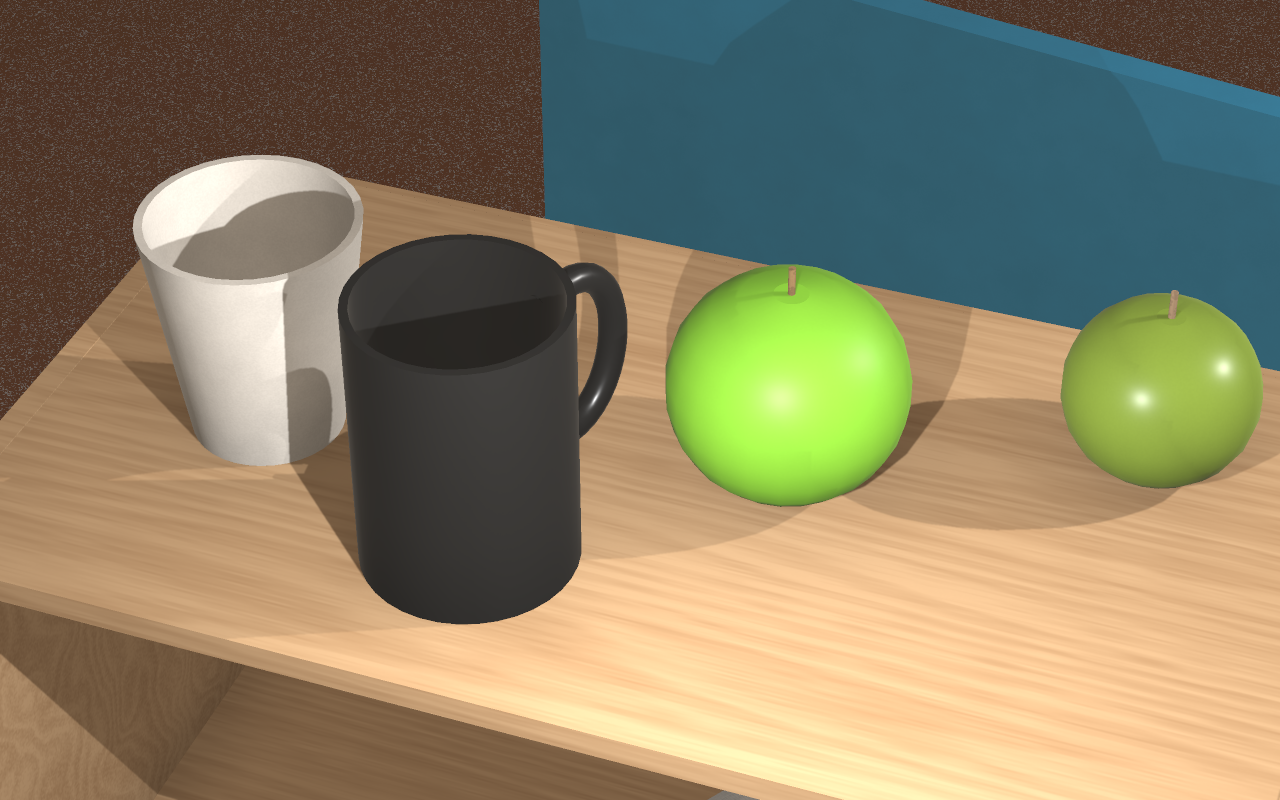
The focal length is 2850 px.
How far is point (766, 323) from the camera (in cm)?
92.9
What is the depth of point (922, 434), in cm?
100.2
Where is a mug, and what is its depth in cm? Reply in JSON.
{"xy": [471, 437], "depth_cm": 87.8}
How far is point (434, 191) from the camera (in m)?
3.400
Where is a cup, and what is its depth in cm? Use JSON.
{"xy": [260, 329], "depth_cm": 94.2}
